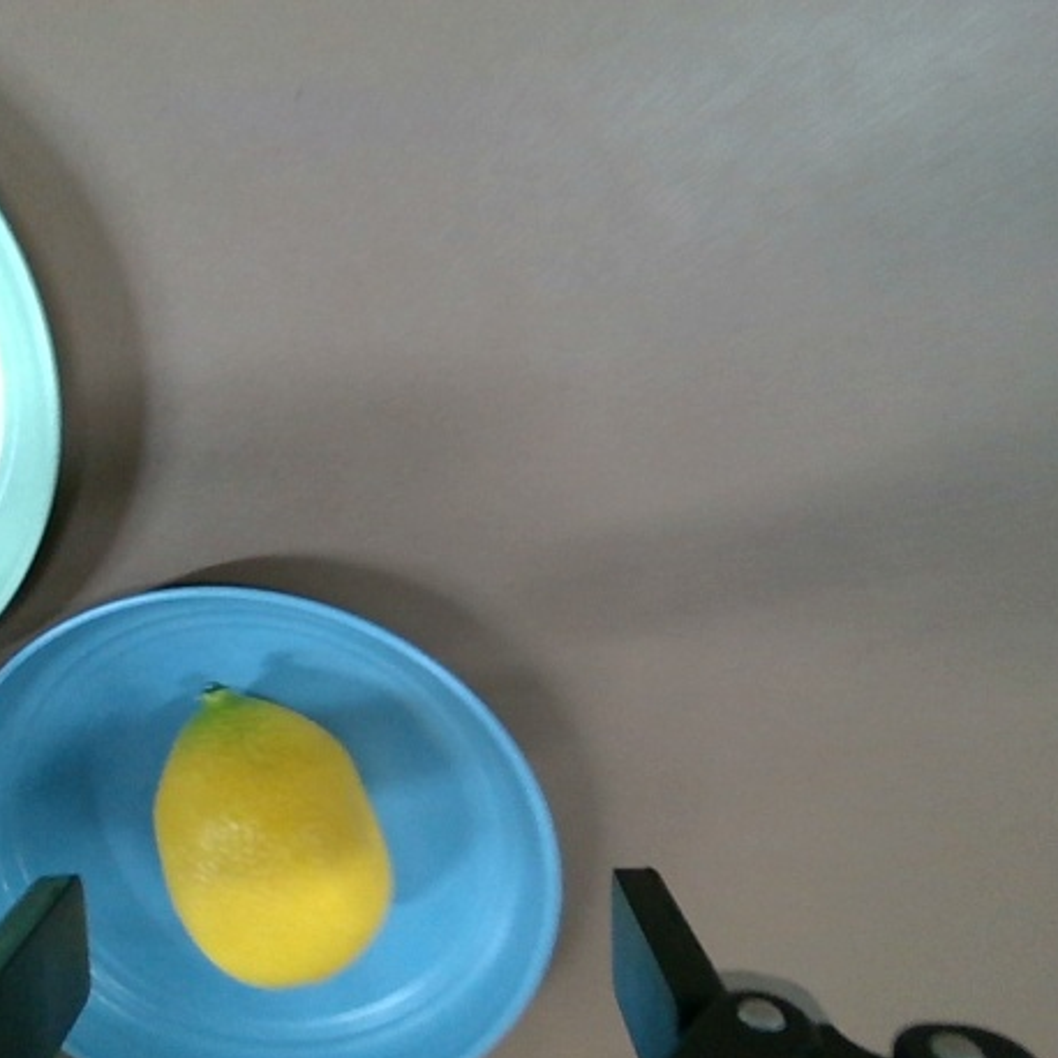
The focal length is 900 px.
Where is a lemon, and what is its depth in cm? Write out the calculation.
Pixel: (271, 835)
Endpoints: (208, 692), (320, 978)
Apparent span = √((320 − 208)² + (978 − 692)²) = 307 px
True span ≈ 8.6 cm
Depth = focal length × true span / apparent span = 900 × 8.6 / 307 = 25.2 cm
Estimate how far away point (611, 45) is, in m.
0.226
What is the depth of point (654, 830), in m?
0.292
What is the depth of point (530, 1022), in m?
0.320
